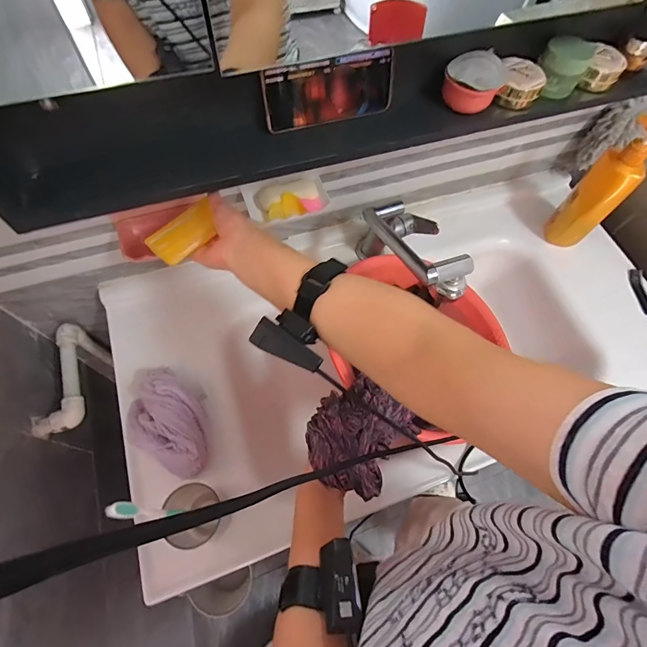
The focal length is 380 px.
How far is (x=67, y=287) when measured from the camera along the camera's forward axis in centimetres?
68.3

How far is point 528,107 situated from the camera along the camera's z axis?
1.812ft

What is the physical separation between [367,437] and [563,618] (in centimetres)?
30.6

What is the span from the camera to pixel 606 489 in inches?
7.40

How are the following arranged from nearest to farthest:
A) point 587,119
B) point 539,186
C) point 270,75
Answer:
point 270,75
point 587,119
point 539,186

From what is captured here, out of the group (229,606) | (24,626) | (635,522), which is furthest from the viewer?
(229,606)

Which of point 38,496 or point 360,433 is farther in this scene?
point 38,496

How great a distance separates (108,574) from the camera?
77.7 cm

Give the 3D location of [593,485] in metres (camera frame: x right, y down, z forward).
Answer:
(0.137, 0.082, 0.194)

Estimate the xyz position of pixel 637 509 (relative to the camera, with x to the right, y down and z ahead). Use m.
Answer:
(0.146, 0.087, 0.177)

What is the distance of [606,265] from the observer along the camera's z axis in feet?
2.602

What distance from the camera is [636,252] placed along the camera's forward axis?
0.838m

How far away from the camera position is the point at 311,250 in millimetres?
762

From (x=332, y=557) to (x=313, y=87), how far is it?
52.5 cm

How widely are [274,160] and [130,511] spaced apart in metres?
0.554

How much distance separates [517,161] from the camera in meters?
0.808

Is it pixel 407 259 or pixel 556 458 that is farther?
pixel 407 259

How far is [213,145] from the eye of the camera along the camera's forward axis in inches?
24.35

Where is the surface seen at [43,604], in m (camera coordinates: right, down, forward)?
(-0.421, 0.423, 0.572)

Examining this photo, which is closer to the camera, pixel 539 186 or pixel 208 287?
pixel 208 287

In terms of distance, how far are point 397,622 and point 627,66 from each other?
30.19 inches

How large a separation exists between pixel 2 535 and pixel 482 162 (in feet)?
3.380

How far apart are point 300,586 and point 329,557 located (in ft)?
0.157
